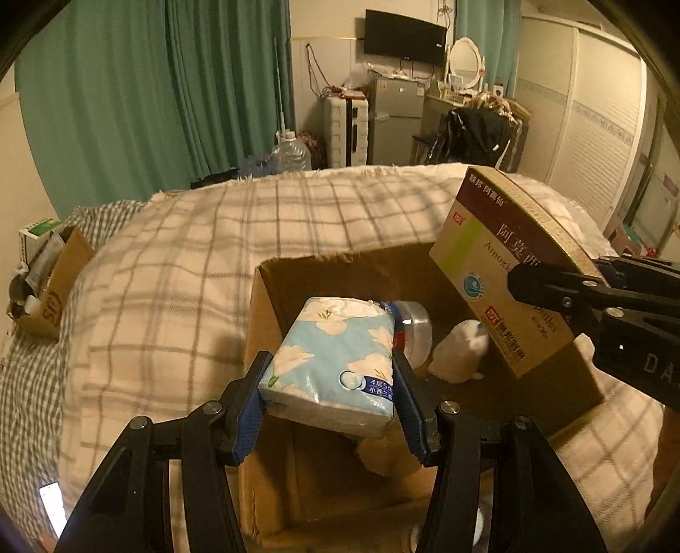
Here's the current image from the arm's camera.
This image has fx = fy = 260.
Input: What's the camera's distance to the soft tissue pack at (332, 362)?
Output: 9.8cm
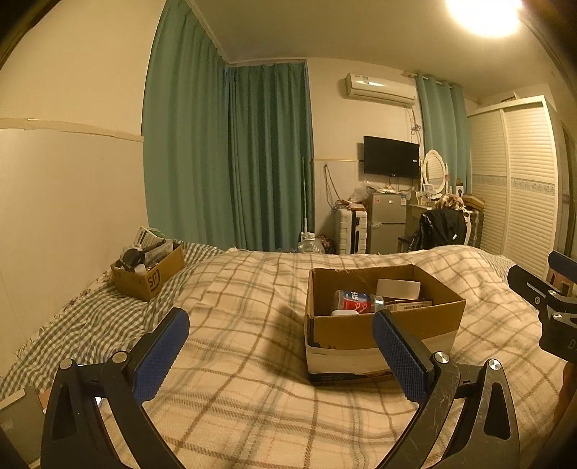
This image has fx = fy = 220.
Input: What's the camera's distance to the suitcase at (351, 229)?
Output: 201.9cm
